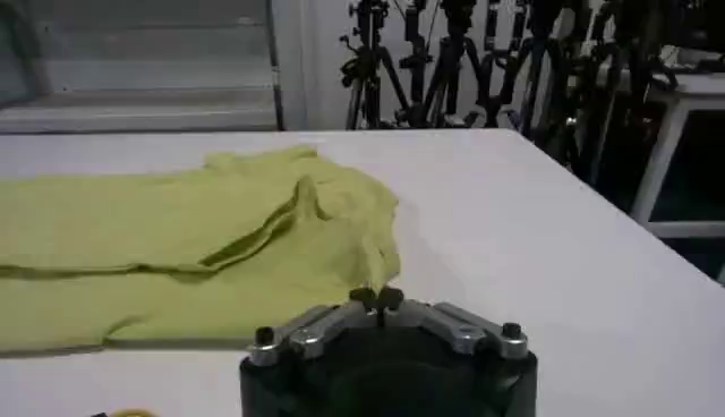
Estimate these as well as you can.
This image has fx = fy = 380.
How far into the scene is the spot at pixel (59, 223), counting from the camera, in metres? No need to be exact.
I'd say 0.36 m.

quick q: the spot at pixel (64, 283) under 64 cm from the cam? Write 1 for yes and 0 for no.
1

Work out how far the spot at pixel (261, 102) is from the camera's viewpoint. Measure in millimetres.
About 1156 mm from the camera.

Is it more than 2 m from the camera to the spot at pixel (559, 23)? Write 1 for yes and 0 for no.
0

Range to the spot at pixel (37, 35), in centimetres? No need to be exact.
It's roughly 128 cm from the lens.

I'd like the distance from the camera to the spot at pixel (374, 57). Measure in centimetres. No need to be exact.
Its depth is about 102 cm.

